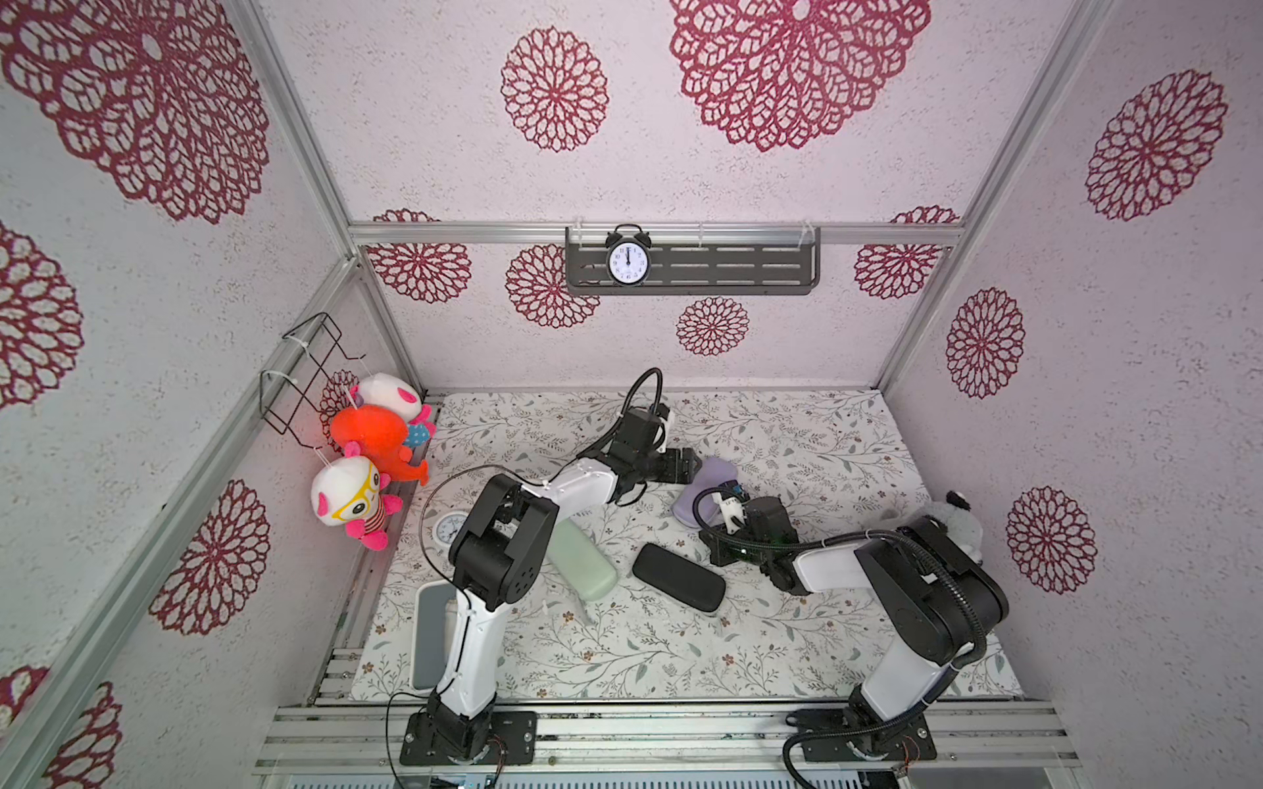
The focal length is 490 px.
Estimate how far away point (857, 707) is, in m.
0.680
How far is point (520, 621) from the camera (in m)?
0.877
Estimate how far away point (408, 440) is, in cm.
106.1
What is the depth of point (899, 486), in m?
1.061
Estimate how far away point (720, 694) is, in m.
0.802
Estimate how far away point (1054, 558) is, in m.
0.786
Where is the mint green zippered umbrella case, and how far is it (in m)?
(589, 571), 0.910 m
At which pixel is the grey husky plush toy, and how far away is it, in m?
(954, 511), 0.777 m
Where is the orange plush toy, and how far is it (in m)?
(366, 430), 0.916 m
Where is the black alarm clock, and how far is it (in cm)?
(629, 263), 92.0 cm
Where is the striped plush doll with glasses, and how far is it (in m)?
(346, 490), 0.813 m
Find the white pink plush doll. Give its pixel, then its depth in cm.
(381, 390), 96.1 cm
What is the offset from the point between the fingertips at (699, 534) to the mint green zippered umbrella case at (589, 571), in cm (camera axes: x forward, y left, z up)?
-6.2, 21.3, -5.6
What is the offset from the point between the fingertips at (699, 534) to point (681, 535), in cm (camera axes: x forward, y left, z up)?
1.6, 3.5, -0.6
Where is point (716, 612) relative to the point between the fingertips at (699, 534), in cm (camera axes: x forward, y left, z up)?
-10.5, -1.5, -11.8
